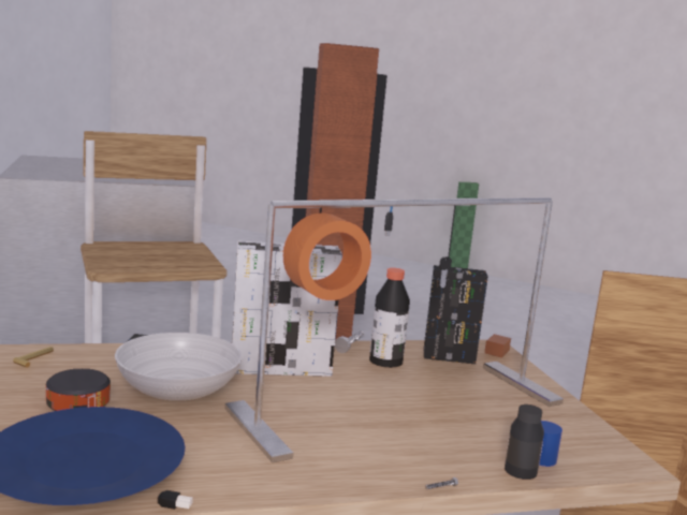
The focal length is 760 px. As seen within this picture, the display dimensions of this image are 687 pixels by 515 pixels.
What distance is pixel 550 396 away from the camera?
120.0 cm

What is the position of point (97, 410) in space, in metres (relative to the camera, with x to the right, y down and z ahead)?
(-0.330, 0.205, 1.015)

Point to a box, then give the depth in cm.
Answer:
[455, 315], 131.9 cm

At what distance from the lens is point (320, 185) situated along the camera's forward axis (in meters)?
2.442

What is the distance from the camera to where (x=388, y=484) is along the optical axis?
36.44 inches

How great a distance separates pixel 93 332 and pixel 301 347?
136.5 cm

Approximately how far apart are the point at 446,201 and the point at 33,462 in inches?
24.84

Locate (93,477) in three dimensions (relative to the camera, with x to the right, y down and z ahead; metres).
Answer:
(-0.288, 0.255, 0.875)

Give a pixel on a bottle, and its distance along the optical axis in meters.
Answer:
[390,321], 1.268 meters

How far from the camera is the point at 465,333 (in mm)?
1325

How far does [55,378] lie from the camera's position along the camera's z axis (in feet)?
3.453

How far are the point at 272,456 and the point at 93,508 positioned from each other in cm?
22.0

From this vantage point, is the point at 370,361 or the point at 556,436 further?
the point at 370,361

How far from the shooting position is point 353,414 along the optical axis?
43.42 inches

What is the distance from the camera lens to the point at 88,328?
2741mm

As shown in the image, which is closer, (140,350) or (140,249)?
(140,350)

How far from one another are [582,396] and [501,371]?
0.725m

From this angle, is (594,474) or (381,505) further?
(594,474)

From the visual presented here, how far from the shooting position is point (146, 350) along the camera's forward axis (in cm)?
117.6

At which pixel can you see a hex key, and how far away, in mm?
(32, 355), 1191 mm
